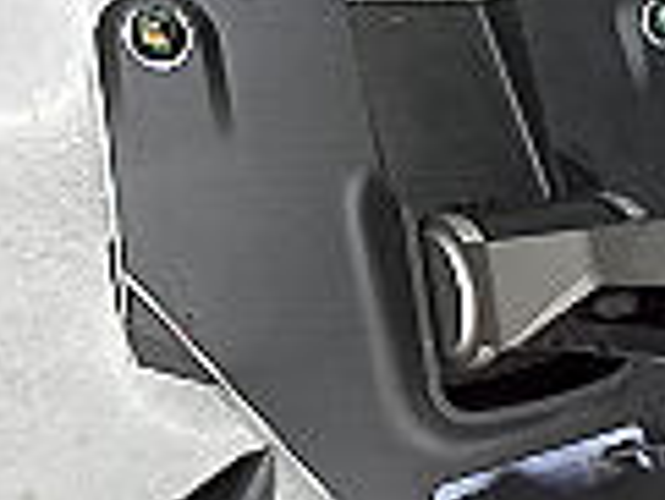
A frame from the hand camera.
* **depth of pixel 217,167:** 41.4 centimetres
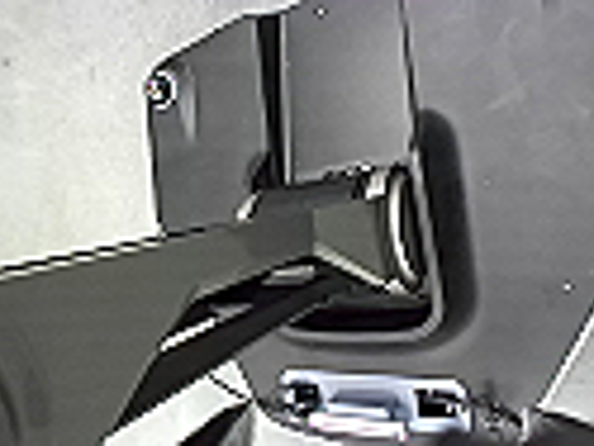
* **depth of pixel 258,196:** 45.6 centimetres
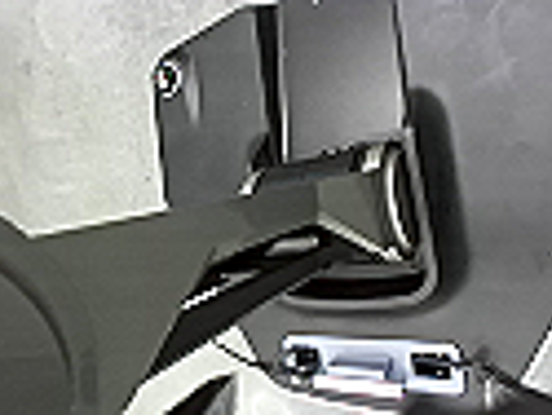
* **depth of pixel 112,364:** 15.2 centimetres
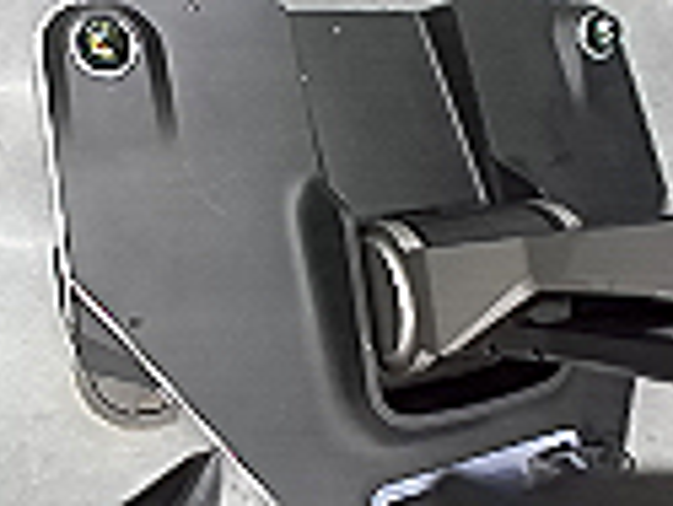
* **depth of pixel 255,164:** 42.7 centimetres
